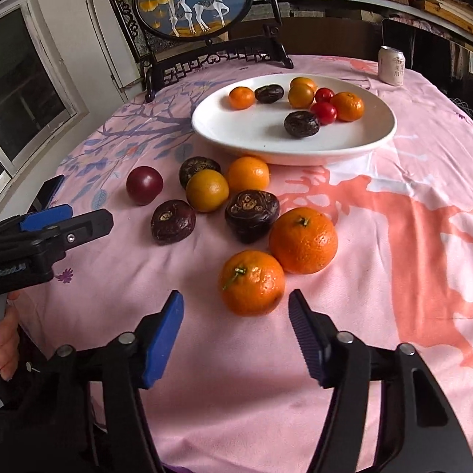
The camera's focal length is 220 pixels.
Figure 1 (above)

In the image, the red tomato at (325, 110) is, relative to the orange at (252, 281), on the right.
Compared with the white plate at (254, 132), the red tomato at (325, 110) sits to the right in the photo.
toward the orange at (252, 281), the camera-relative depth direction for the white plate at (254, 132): closer
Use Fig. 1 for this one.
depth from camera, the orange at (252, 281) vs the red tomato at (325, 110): closer
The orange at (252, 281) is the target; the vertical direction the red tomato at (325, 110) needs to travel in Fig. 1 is down.
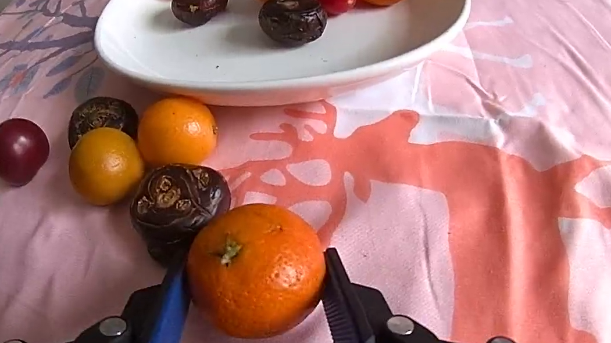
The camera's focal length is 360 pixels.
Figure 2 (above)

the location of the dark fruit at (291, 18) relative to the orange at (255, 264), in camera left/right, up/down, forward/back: 1.9 centimeters to the right, 11.1 centimeters up and 8.8 centimeters forward
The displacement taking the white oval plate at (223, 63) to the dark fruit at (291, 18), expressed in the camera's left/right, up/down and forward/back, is 3.9 centimeters to the right, 2.1 centimeters up and 1.9 centimeters back.
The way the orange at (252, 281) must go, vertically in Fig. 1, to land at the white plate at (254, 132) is up.
